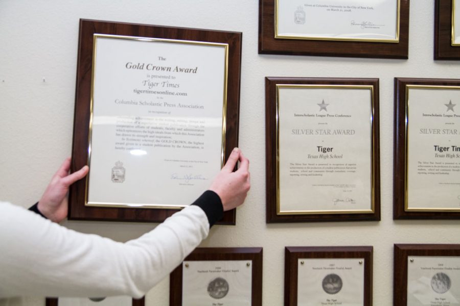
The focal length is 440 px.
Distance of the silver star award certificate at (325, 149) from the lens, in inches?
Close to 38.2 inches.
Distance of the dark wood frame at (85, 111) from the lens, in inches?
Close to 36.0 inches.
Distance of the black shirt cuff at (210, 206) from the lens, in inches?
Close to 32.5 inches.
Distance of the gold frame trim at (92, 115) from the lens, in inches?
Close to 36.0 inches.
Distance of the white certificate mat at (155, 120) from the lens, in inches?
Close to 36.8 inches.
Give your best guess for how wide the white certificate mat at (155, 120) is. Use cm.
Looks like 28.3 centimetres.
